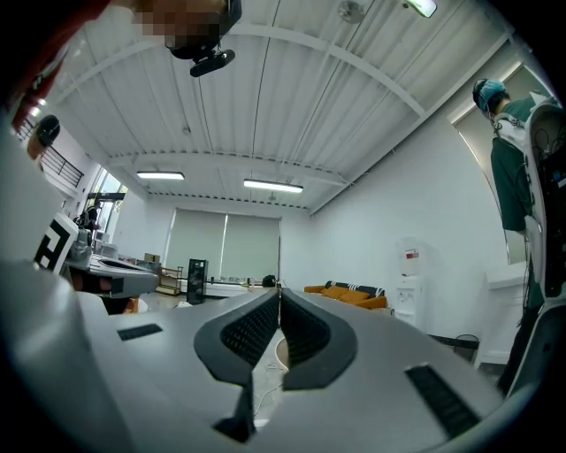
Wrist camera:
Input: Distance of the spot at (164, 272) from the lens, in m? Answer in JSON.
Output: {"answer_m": 2.82}
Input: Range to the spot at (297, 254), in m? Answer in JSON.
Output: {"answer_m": 3.85}
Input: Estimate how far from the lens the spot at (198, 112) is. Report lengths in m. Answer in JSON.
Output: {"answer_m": 1.32}
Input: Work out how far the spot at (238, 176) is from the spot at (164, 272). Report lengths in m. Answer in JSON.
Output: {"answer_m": 3.26}
